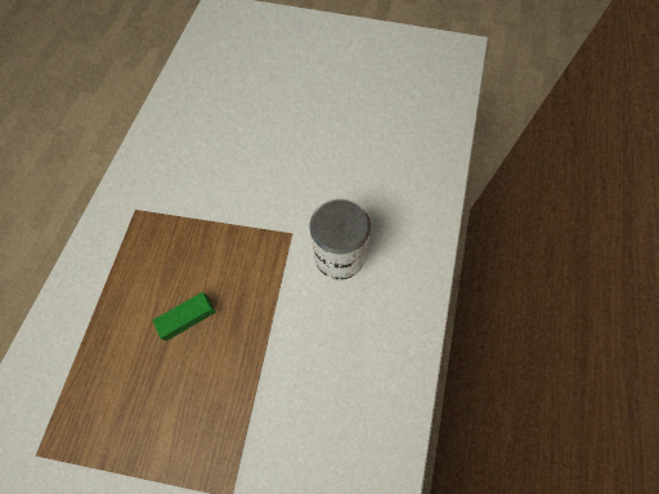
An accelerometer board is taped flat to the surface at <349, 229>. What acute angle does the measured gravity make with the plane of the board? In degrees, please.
90°

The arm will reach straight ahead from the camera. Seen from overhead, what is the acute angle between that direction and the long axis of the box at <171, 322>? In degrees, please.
62°

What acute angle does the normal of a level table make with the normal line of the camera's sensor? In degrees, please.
22°

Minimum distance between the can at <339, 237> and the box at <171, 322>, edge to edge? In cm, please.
15.4 cm

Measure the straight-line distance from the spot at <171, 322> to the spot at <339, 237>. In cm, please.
25.1 cm

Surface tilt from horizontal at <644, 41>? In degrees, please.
90°

